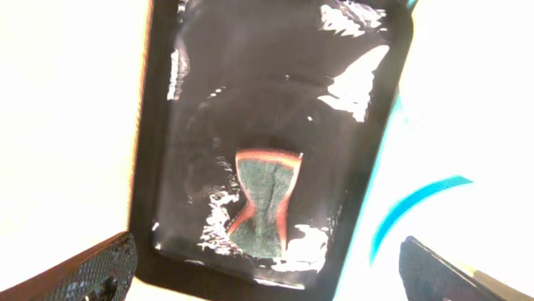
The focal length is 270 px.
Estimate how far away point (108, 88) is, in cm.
25.2
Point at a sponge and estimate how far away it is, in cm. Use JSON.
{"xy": [268, 166], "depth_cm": 22.5}
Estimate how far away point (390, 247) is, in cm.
24.7
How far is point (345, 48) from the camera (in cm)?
21.5
